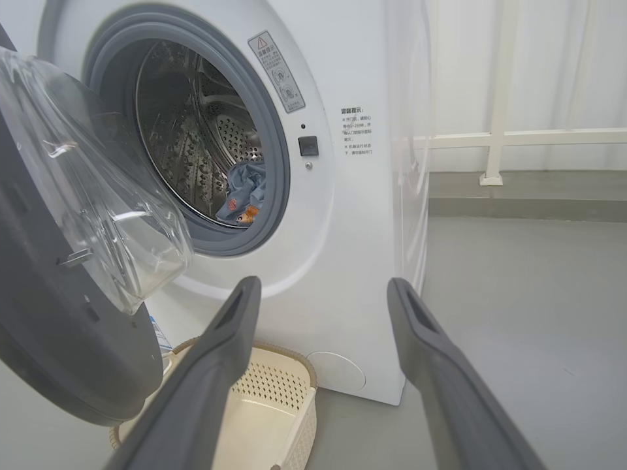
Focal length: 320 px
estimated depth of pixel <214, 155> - 34.7 inches
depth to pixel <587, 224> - 40.8 inches
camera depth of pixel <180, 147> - 31.4 inches
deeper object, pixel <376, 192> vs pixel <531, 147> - pixel <531, 147>
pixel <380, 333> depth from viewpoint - 18.4 inches
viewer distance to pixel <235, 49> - 14.3 inches
